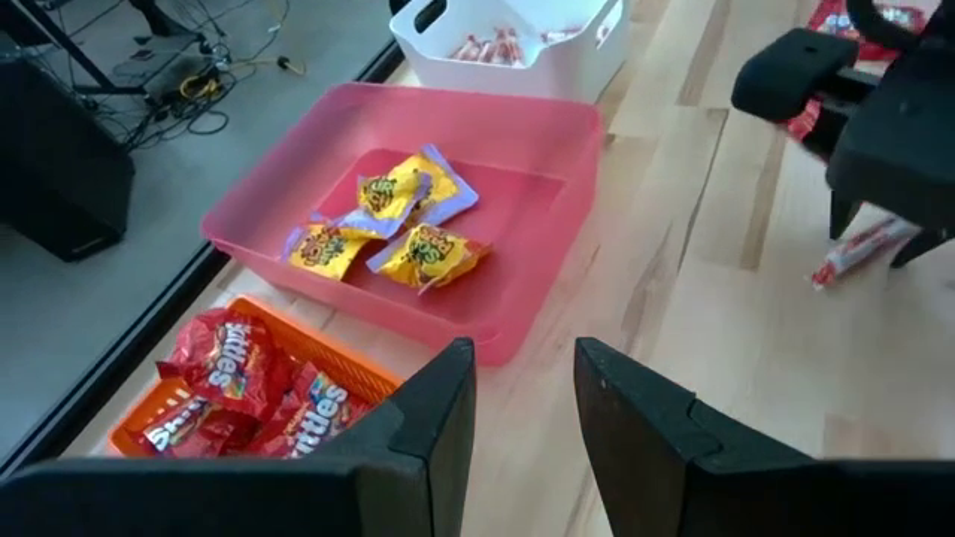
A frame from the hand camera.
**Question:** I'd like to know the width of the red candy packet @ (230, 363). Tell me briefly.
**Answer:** It's about 0.070 m across.

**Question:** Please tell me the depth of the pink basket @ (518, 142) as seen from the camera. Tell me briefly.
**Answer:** Close to 0.380 m.

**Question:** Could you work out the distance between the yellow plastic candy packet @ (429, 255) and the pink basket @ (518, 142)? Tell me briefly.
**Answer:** Approximately 0.124 m.

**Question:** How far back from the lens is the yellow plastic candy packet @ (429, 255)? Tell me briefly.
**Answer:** 0.325 m.

